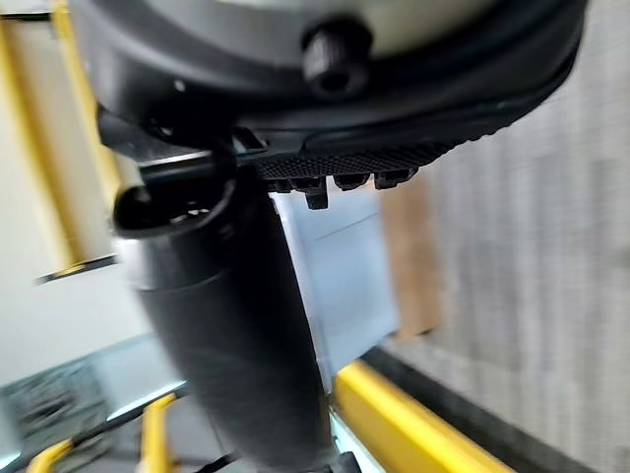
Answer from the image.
how far the spot at (x=508, y=306) from the spot at (x=316, y=314)
Report lengths in centimetres. No need to be exact. Answer: 45 centimetres
Compute the depth of the spot at (x=450, y=200) in camera coordinates. Report lengths in centimetres. No need to be exact. Answer: That's 74 centimetres.
Which of these is closer to the viewer: the spot at (x=508, y=306) or the spot at (x=460, y=375)? Answer: The spot at (x=508, y=306), it seems.
How far away from the viewer does the spot at (x=442, y=203) sit, in centimetres? No need to be exact. Answer: It's roughly 76 centimetres from the lens.
In this picture, how far from the camera is the spot at (x=484, y=318), in centimetres? No need to be exact. Answer: Looks like 75 centimetres.
Can you estimate how far the spot at (x=460, y=375) is from the spot at (x=468, y=167), in centimetres? No need to be exact. Answer: About 62 centimetres, straight-line.
Estimate depth: the spot at (x=316, y=314). Report lengths in centimetres. No need to be exact. Answer: Around 73 centimetres.
dist the spot at (x=450, y=200) to the spot at (x=484, y=318), in centimetres? No need to be exact. Answer: They're about 31 centimetres apart.
